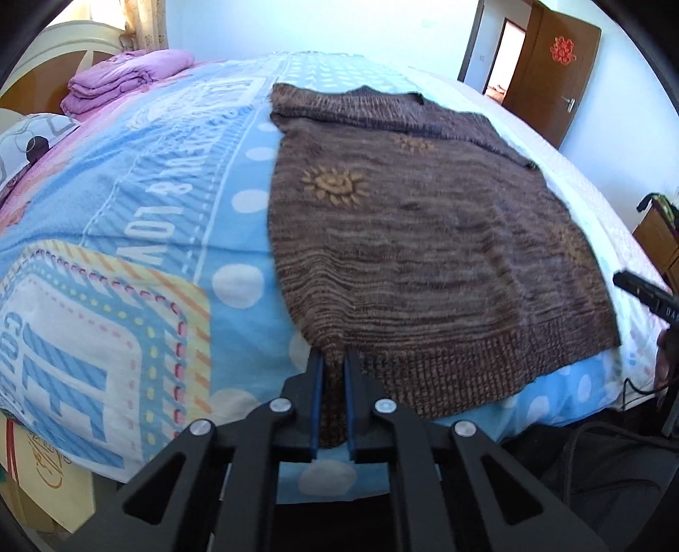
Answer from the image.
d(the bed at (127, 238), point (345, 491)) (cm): 22
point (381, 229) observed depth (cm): 17
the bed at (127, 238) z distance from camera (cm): 15
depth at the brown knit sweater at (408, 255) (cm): 17
